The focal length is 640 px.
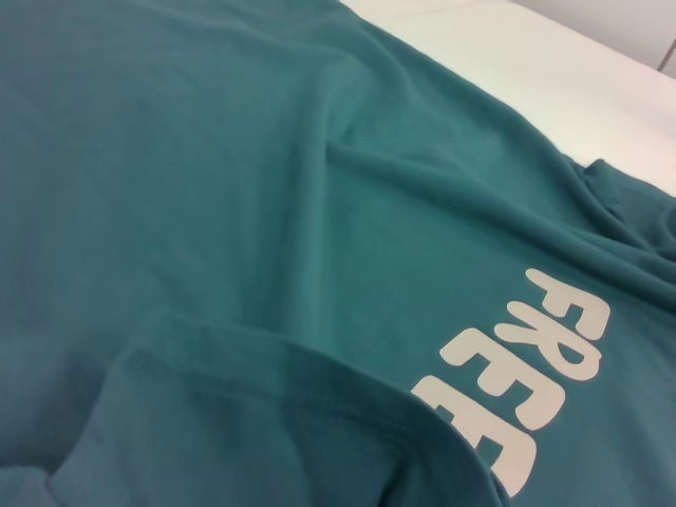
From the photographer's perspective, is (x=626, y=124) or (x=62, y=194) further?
(x=626, y=124)

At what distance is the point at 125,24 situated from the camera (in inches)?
18.23

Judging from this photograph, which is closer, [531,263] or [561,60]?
[531,263]

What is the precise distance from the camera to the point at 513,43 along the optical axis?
669mm

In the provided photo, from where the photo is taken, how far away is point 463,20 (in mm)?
686

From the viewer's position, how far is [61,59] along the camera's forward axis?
16.01 inches

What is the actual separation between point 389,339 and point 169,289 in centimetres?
10.0

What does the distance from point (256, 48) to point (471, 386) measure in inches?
12.55

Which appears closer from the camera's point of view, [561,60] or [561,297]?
[561,297]

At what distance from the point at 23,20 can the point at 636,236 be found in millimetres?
414

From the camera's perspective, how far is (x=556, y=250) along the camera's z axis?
36.7 centimetres

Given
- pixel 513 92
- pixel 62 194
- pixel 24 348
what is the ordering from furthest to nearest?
pixel 513 92 → pixel 62 194 → pixel 24 348

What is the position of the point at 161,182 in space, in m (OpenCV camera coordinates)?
(-0.089, -0.039, 0.336)

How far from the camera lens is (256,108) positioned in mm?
419

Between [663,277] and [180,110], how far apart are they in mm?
297

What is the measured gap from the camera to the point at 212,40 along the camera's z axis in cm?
48.0

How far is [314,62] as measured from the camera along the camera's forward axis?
48.7 centimetres

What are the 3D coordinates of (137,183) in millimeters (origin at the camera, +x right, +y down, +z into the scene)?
(-99, -38, 330)

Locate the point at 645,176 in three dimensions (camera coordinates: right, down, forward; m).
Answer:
(0.241, -0.062, 0.498)

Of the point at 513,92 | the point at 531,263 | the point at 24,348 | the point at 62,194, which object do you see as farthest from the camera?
the point at 513,92

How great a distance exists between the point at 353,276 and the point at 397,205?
0.075 m

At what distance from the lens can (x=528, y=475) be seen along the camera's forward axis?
252 millimetres

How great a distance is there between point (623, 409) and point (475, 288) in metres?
0.088
